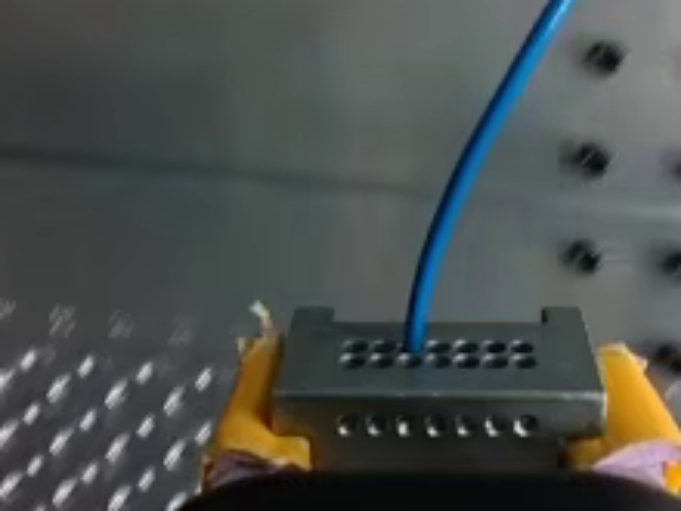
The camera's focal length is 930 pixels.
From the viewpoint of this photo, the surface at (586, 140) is 10.5 in away.
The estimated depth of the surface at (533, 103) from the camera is 10.5 in.
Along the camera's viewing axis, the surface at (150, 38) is 11.3 in out.
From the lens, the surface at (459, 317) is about 11.4 in away.
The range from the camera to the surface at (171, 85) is 11.4 in.
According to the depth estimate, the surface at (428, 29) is 10.6 in from the camera.
